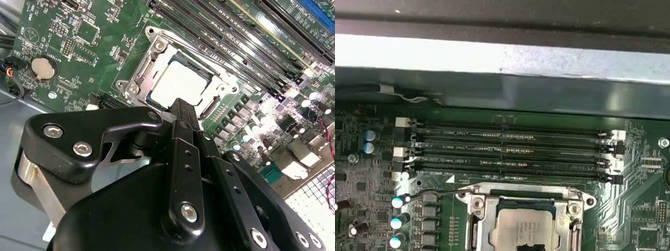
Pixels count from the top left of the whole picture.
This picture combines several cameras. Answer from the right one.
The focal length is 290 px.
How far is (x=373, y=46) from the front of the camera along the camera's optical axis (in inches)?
2.46

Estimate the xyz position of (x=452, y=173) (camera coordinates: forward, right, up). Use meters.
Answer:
(0.209, -0.036, -0.035)

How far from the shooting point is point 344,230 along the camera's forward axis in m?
0.208

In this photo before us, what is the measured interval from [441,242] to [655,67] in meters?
0.192

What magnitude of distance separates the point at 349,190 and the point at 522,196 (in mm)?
127

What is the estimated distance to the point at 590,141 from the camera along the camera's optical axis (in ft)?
0.670

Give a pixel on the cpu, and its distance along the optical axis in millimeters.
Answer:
[526, 230], 196 millimeters

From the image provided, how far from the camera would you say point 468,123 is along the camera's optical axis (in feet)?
0.687

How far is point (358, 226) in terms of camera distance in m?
0.200

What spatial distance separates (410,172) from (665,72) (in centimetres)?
18.3

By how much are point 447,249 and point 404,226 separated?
36 millimetres

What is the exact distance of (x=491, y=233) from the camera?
199 mm

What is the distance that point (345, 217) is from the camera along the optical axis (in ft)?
0.685

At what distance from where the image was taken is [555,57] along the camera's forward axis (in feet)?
0.200

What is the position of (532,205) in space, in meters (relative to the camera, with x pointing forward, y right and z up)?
(0.201, 0.021, -0.057)
